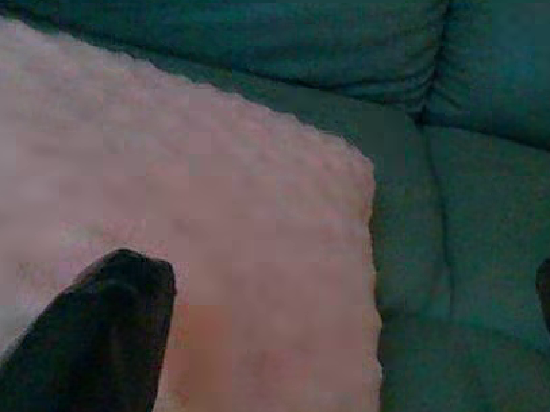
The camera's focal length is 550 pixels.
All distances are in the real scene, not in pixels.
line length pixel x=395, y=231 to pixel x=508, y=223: 98 millimetres.
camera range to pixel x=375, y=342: 192 millimetres.
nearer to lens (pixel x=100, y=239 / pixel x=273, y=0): Pixel x=100, y=239.
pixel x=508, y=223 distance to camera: 364 millimetres.
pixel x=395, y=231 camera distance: 323 millimetres.
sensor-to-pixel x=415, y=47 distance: 483 millimetres.
